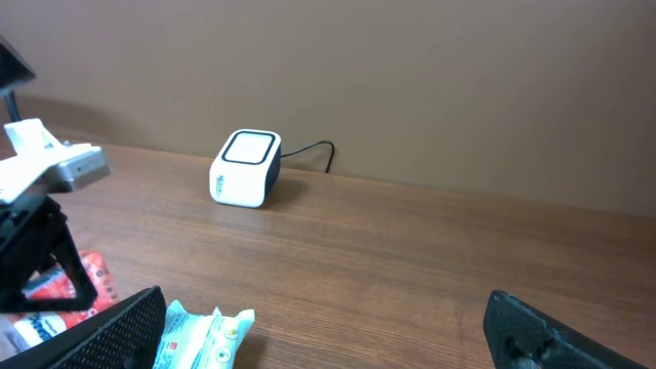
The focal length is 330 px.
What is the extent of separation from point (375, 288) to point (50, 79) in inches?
31.26

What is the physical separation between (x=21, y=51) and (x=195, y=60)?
401mm

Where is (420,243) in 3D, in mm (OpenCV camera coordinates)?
(129, 81, 448)

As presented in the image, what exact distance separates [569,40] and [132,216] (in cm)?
67.3

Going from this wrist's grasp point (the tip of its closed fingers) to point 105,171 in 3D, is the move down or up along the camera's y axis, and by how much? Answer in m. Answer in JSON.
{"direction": "up", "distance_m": 0.045}

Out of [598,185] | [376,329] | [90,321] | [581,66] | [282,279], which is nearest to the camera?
[90,321]

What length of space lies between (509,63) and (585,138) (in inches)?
6.93

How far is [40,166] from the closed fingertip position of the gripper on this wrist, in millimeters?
241

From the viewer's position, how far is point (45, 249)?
0.706 feet

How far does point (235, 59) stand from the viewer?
0.593 meters

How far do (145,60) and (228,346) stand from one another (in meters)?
0.590

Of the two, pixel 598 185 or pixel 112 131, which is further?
pixel 112 131

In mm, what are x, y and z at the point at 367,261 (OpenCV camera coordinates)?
(52, 96, 408)

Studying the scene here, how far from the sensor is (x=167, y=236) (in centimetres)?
43.4

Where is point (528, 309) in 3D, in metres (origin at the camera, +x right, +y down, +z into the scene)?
(0.048, 0.030, 0.078)

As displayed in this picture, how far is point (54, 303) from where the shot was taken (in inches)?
9.16

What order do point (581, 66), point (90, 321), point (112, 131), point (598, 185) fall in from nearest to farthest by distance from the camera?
point (90, 321) → point (581, 66) → point (598, 185) → point (112, 131)

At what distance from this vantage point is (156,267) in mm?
380

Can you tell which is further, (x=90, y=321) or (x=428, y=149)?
(x=428, y=149)

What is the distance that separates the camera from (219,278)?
0.369 meters

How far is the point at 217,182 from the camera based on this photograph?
50.4 cm

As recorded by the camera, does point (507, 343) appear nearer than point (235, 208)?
Yes

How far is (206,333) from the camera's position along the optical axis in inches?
10.34

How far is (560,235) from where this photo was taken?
19.05 inches

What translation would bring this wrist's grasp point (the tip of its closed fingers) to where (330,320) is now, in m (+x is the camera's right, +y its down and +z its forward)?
(0.006, 0.098, 0.228)

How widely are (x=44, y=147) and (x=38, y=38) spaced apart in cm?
62.0

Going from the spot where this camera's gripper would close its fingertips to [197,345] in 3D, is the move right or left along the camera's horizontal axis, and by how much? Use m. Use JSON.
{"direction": "left", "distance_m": 0.098}
